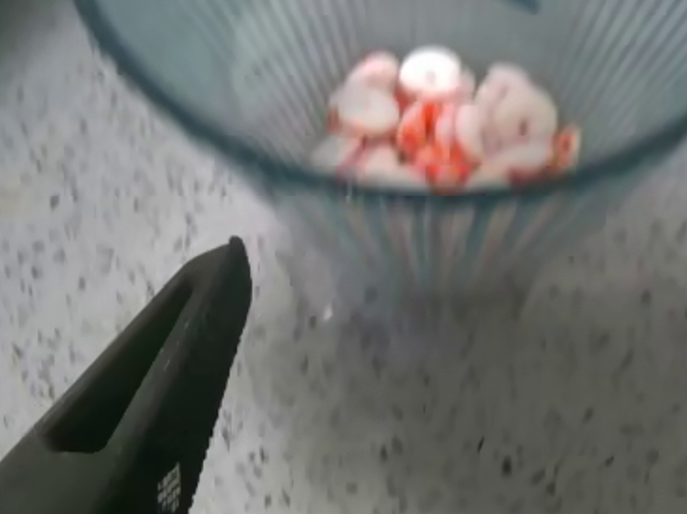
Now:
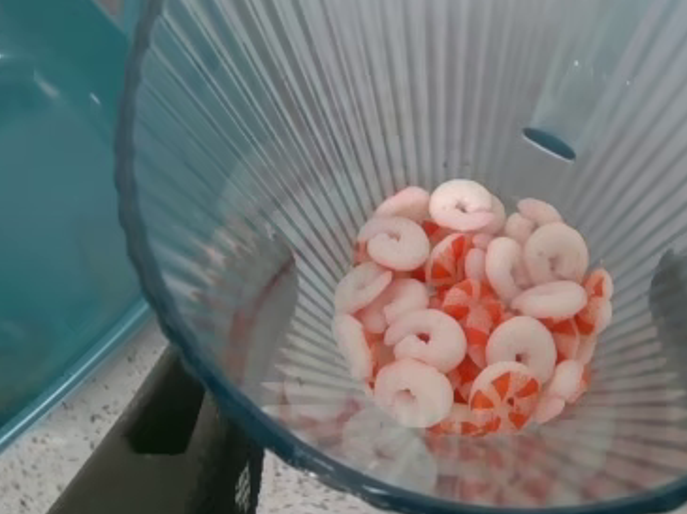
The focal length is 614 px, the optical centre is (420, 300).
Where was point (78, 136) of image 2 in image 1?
out of view
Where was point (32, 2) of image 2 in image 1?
out of view
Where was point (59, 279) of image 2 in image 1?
out of view
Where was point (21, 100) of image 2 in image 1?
out of view
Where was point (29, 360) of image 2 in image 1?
out of view
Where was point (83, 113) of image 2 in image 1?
out of view
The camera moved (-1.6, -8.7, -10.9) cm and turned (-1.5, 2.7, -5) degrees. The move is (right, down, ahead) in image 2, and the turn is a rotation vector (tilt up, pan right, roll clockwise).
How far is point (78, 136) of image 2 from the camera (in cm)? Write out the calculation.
Same point in image 1: out of view, so can't triangulate
Depth by eye ≈ 28.5 cm
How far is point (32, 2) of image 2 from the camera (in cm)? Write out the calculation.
Same point in image 1: out of view, so can't triangulate
Depth by eye ≈ 25.7 cm
